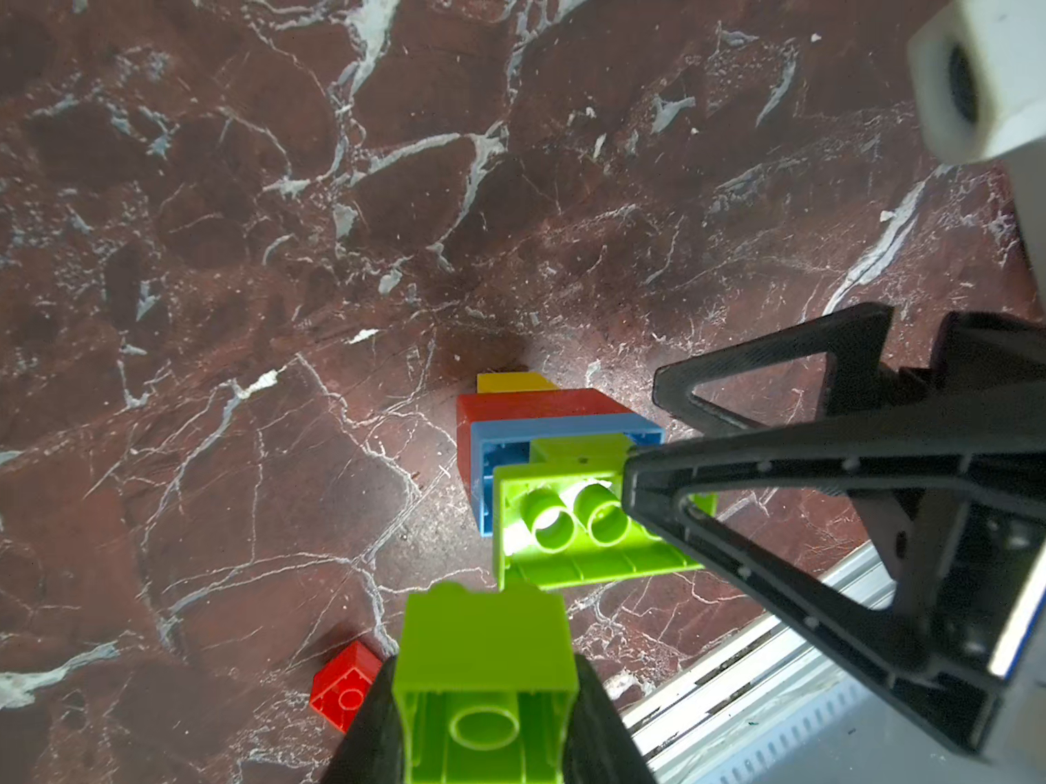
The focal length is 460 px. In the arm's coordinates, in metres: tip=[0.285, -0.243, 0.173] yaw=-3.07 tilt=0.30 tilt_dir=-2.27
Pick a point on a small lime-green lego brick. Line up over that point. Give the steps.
Small lime-green lego brick: pixel (483, 672)
Going straight down, the gripper lands at: (486, 673)
Offset right in the picture ≈ -0.003 m
Offset up in the picture ≈ 0.012 m
Picture right, in the arm's axes = (cos(yaw), sin(yaw)) = (cos(-3.07), sin(-3.07)) = (-0.997, -0.072)
Picture up, in the arm's axes = (-sin(yaw), cos(yaw)) = (0.072, -0.997)
Move = offset right × picture right + offset up × picture up = -0.003 × (-0.997, -0.072) + 0.012 × (0.072, -0.997) = (0.004, -0.012) m
New position = tip + move = (0.285, -0.243) + (0.004, -0.012) = (0.289, -0.255) m
Distance to move = √(0.004² + (-0.012)²) = 0.013 m
Lined up already (within 0.02 m)? 0.013 < 0.02, so yes
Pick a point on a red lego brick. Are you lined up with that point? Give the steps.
Red lego brick: pixel (341, 686)
Going straight down, the gripper lands at: (486, 673)
Offset right in the picture ≈ -0.050 m
Offset up in the picture ≈ -0.126 m
Picture right, in the arm's axes = (cos(yaw), sin(yaw)) = (cos(-3.07), sin(-3.07)) = (-0.997, -0.072)
Picture up, in the arm's axes = (-sin(yaw), cos(yaw)) = (0.072, -0.997)
Move = offset right × picture right + offset up × picture up = -0.050 × (-0.997, -0.072) + (-0.126) × (0.072, -0.997) = (0.041, 0.129) m
New position = tip + move = (0.285, -0.243) + (0.041, 0.129) = (0.326, -0.114) m
Distance to move = √(0.041² + 0.129²) = 0.135 m
Lined up (within 0.02 m)? 0.135 ≥ 0.02, so no
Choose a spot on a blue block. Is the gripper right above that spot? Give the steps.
Blue block: pixel (502, 439)
Going straight down, the gripper lands at: (486, 673)
Offset right in the picture ≈ 0.018 m
Offset up in the picture ≈ 0.028 m
Picture right, in the arm's axes = (cos(yaw), sin(yaw)) = (cos(-3.07), sin(-3.07)) = (-0.997, -0.072)
Picture up, in the arm's axes = (-sin(yaw), cos(yaw)) = (0.072, -0.997)
Move = offset right × picture right + offset up × picture up = 0.018 × (-0.997, -0.072) + 0.028 × (0.072, -0.997) = (-0.016, -0.029) m
New position = tip + move = (0.285, -0.243) + (-0.016, -0.029) = (0.269, -0.272) m
Distance to move = √((-0.016)² + (-0.029)²) = 0.033 m
Lined up (within 0.02 m)? 0.033 ≥ 0.02, so no
